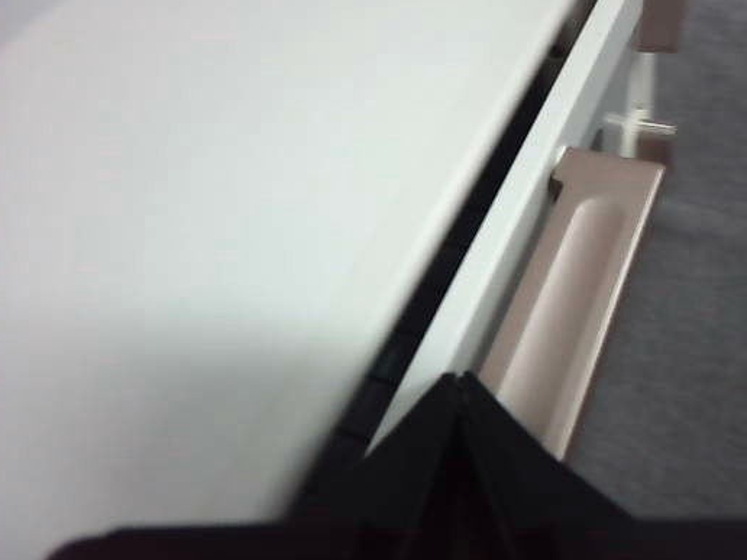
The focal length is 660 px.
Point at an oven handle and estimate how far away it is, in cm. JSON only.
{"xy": [576, 307], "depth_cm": 14.2}
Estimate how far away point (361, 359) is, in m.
0.142
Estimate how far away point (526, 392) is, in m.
0.134
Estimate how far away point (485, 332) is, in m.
0.147
